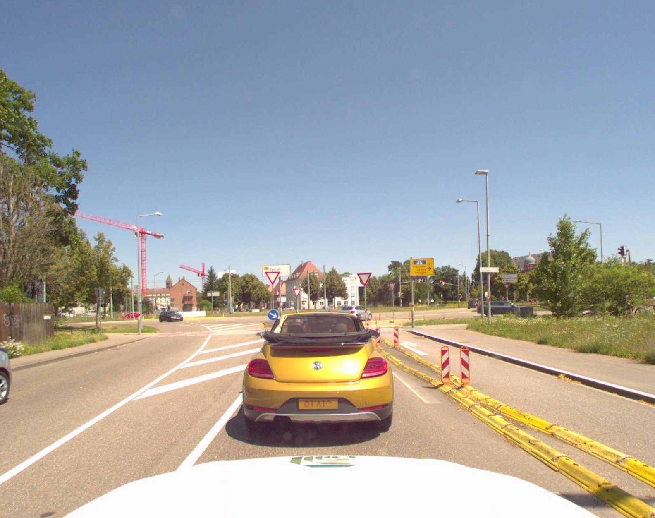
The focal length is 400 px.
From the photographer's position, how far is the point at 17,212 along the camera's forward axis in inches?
664

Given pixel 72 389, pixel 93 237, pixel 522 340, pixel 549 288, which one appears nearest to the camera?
pixel 72 389

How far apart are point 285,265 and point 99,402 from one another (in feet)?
63.6

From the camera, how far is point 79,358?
14328mm

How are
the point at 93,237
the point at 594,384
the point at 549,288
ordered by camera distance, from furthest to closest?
the point at 93,237 > the point at 549,288 > the point at 594,384

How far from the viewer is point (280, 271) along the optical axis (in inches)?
846

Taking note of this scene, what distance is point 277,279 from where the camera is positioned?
2113cm

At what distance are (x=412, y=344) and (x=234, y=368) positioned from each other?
7.86 m

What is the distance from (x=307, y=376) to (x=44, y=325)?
59.2ft

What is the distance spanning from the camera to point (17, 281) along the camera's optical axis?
662 inches

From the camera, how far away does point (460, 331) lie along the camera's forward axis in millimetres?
19262

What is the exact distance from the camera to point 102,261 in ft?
113

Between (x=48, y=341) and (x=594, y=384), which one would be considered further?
(x=48, y=341)

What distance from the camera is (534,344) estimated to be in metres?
12.7

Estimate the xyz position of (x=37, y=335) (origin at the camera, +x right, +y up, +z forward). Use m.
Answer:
(-12.49, -3.24, 16.63)

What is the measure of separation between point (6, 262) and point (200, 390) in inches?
615

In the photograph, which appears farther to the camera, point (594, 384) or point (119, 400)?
point (594, 384)

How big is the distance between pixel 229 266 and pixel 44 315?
5369cm

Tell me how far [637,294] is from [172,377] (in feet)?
88.1

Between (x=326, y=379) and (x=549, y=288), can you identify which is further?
(x=549, y=288)

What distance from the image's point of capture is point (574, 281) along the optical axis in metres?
22.7

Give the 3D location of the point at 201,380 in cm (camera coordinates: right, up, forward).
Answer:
(-268, -256, 823)

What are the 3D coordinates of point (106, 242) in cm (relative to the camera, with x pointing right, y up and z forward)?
(-2052, 141, 3694)
